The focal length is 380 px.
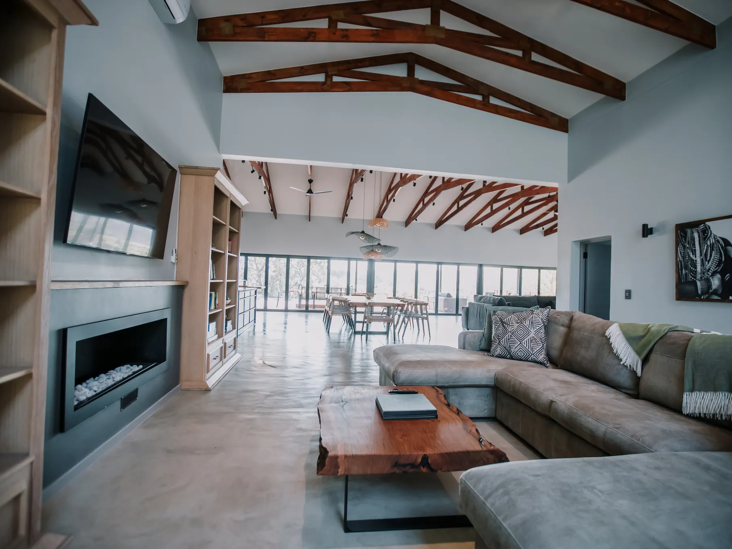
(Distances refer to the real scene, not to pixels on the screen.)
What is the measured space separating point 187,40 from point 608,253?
6.05 meters

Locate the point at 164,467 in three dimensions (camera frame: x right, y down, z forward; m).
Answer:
(-1.09, 1.05, 2.07)

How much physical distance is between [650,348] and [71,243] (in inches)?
130

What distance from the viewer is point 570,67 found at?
14.9ft

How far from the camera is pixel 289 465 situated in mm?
2137

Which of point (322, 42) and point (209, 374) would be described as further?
point (322, 42)

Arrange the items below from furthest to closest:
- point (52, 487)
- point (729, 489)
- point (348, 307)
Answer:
point (348, 307) > point (52, 487) > point (729, 489)

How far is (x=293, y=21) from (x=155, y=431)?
406 centimetres

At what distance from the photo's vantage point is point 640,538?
0.95m

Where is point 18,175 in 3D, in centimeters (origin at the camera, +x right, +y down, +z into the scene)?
(-127, -36, 140)

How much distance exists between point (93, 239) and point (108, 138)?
583mm

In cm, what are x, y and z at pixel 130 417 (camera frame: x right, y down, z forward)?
(-159, 97, 259)

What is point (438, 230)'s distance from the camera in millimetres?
12668

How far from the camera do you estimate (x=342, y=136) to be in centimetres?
514

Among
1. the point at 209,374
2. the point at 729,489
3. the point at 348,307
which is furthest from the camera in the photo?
the point at 348,307

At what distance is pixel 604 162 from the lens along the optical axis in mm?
5000

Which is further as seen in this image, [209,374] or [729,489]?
[209,374]

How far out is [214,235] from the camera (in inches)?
165

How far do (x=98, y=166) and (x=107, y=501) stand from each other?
1.71m

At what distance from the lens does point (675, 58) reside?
13.3 ft

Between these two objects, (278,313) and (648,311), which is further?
(278,313)

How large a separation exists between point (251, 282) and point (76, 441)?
9.85m

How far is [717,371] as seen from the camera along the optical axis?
183cm
